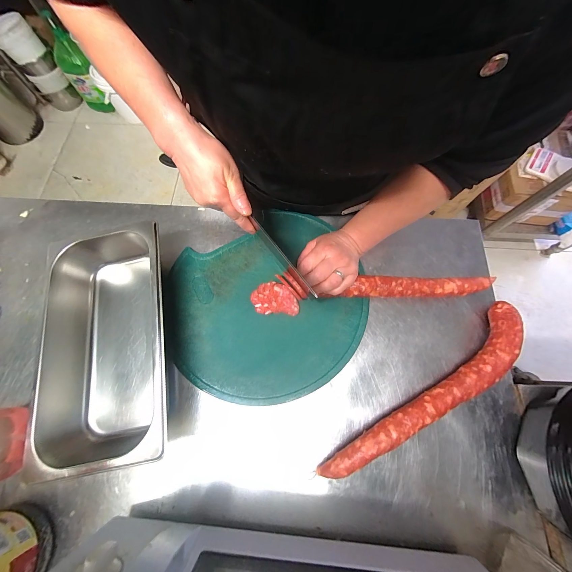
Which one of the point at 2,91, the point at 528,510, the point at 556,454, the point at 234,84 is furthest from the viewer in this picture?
the point at 2,91

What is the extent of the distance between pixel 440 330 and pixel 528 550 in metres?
0.253

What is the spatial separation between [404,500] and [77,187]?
198.8 centimetres

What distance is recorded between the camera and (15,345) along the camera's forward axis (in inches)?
15.37

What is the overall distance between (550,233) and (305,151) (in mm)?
1483

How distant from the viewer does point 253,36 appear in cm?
15.8

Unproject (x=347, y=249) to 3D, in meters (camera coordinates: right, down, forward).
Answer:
(0.094, -0.056, 0.369)

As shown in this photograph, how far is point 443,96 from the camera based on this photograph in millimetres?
165

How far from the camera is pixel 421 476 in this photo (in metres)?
0.321

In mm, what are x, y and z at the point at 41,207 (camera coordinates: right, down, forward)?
(-477, -153, 473)

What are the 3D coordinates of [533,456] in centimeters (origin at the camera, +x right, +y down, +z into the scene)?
(30.5, 21.0, 29.9)

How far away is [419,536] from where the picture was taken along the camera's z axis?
0.306m

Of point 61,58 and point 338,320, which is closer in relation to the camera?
point 338,320

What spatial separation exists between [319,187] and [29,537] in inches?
21.43

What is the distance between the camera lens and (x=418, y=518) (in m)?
0.310

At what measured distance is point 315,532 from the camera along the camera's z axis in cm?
30.8

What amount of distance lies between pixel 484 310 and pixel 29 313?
2.460 feet

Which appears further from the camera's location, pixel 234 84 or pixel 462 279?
pixel 462 279

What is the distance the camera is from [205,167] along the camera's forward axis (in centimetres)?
27.8

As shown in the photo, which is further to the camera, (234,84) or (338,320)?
(338,320)

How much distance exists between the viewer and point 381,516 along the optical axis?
1.022 feet

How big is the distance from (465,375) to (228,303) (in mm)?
361

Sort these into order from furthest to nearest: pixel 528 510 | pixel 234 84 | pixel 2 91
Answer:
pixel 2 91, pixel 528 510, pixel 234 84
